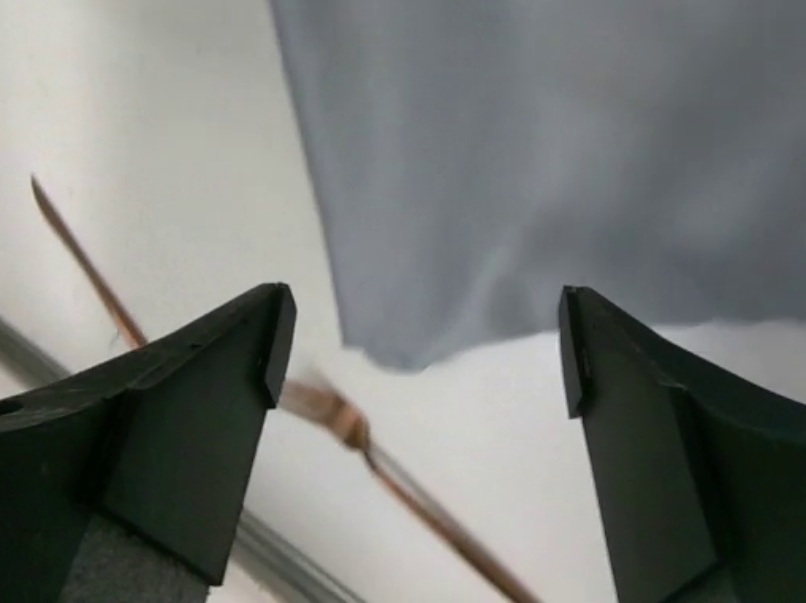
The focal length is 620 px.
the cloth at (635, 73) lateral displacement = Right 69 millimetres
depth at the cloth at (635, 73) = 212 millimetres
